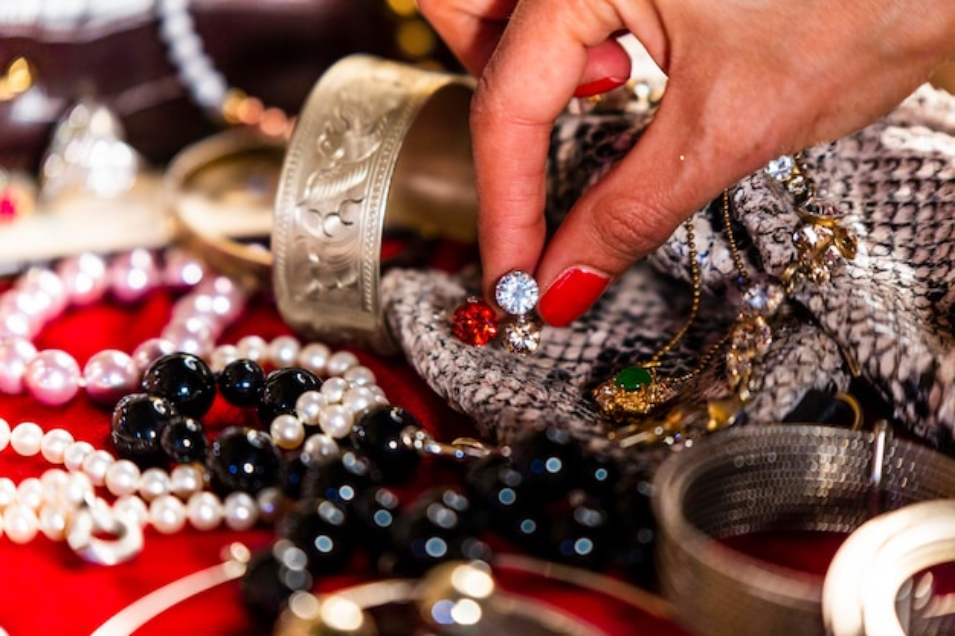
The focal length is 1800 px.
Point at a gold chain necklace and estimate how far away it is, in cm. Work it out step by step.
Pixel: (745, 333)
Endpoints: (626, 443), (827, 202)
Size in pixels = sqrt((827 - 626)^2 + (443 - 202)^2) = 314 px
Physical size ≈ 6.8 cm
Depth = focal length * physical size / size in pixels = 1800 * 6.8 / 314 = 39.0 cm
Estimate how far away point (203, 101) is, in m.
0.566
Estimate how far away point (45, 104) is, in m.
0.531
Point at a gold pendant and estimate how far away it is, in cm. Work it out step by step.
Pixel: (633, 394)
Endpoints: (597, 401), (673, 385)
Size in pixels = sqrt((673 - 597)^2 + (401 - 385)^2) = 78 px
Physical size ≈ 1.7 cm
Depth = focal length * physical size / size in pixels = 1800 * 1.7 / 78 = 39.2 cm
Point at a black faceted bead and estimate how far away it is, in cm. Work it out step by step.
Pixel: (340, 478)
Endpoints: (302, 487), (379, 470)
Size in pixels = sqrt((379 - 302)^2 + (487 - 470)^2) = 79 px
Physical size ≈ 1.5 cm
Depth = focal length * physical size / size in pixels = 1800 * 1.5 / 79 = 34.2 cm
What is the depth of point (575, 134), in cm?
44.1
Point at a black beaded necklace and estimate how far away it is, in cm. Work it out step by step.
Pixel: (382, 485)
Endpoints: (112, 430), (652, 536)
Size in pixels = sqrt((652 - 112)^2 + (536 - 430)^2) = 550 px
Physical size ≈ 10.7 cm
Depth = focal length * physical size / size in pixels = 1800 * 10.7 / 550 = 35.0 cm
